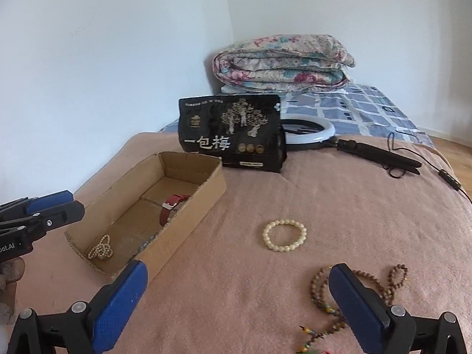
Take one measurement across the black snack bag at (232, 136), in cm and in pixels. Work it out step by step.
Real size ≈ 14.9 cm
Edge pixels: (232, 94), (232, 167)
Size in pixels = 167 - 94 = 73 px
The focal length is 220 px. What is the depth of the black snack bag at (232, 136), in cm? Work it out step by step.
Depth = focal length · real size / size in pixels = 220 · 14.9 / 73 = 44.9 cm
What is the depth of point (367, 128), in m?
0.58
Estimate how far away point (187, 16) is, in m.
0.79
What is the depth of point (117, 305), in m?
0.07
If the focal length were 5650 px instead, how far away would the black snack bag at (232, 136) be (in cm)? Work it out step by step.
Depth = focal length · real size / size in pixels = 5650 · 14.9 / 73 = 1153.2 cm
